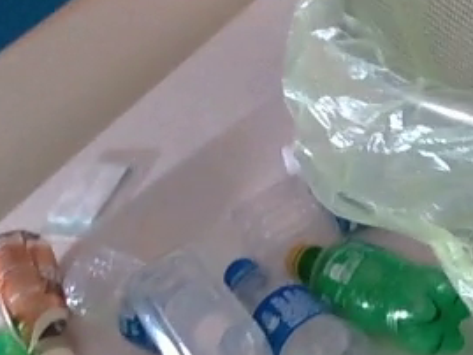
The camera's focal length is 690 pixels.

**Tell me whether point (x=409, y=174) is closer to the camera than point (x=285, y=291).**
yes

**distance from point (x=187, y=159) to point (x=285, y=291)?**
Somewhere around 0.304 metres.

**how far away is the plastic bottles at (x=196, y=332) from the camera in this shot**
Estimated at 0.456 metres.

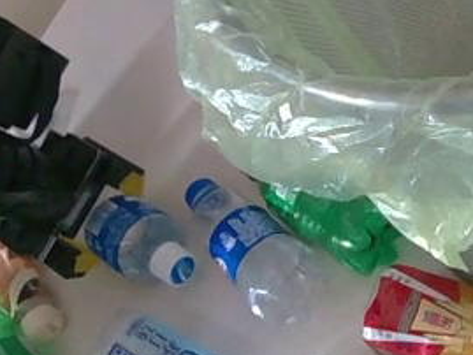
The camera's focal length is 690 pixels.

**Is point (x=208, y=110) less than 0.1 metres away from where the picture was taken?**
no

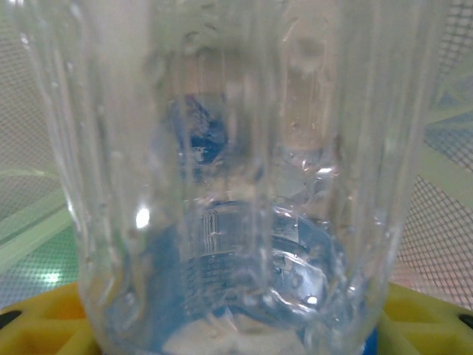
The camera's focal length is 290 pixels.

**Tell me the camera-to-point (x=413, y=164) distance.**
About 0.273 metres.

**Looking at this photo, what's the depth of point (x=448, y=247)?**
Its depth is about 0.286 metres.

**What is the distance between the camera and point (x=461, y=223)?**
Around 0.282 metres.

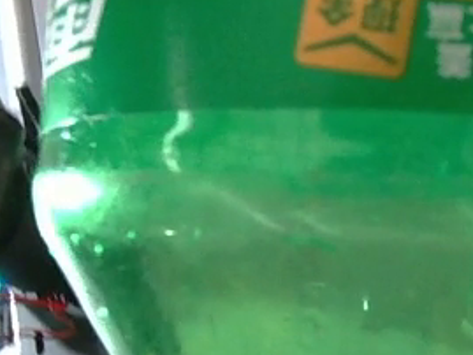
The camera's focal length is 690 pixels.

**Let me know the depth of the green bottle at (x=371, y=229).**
I'd estimate 0.042 metres.

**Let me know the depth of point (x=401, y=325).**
Around 0.045 metres.

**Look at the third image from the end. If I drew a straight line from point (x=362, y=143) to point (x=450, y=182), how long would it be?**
approx 0.035 metres

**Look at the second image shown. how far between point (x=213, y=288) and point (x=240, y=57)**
About 0.342 metres apart.

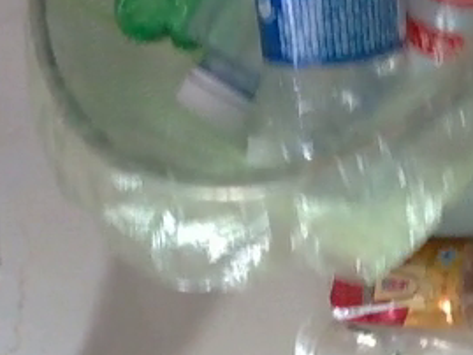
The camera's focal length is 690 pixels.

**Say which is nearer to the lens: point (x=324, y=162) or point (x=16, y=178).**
Should be point (x=324, y=162).

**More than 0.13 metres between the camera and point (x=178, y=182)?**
yes

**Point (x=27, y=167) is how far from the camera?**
Its depth is about 0.759 metres.

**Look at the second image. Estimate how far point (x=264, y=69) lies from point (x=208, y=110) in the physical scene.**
I get 0.038 metres.

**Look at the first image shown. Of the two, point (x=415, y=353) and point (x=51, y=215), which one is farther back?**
Point (x=51, y=215).

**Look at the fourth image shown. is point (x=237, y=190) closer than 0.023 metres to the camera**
no

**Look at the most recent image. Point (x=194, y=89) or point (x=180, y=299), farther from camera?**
Point (x=180, y=299) is farther.

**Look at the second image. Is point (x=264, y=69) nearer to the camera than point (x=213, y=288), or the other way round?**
Point (x=264, y=69) is closer.

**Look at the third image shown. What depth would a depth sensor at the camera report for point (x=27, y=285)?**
Its depth is about 0.263 metres.

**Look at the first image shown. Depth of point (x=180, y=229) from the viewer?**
Roughly 0.675 metres from the viewpoint.

